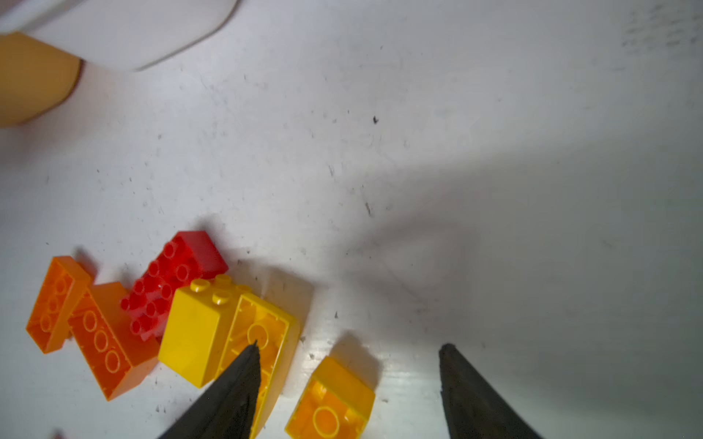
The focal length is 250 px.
Input: Verify: the surface at (342, 121) has smaller depth from the camera than the surface at (488, 225). Write 1 for yes and 0 for no.
Output: 0
Input: the depth at the surface at (473, 205)? In cm, please.
Output: ~12.2 cm
Input: How far is the surface at (231, 337) from where the picture was taken? In cm, please.
Output: ~13.2 cm
Input: Verify: the surface at (235, 240) has smaller depth from the camera than the small yellow brick at pixel (330, 402). Write 1 for yes and 0 for no.
Output: 0
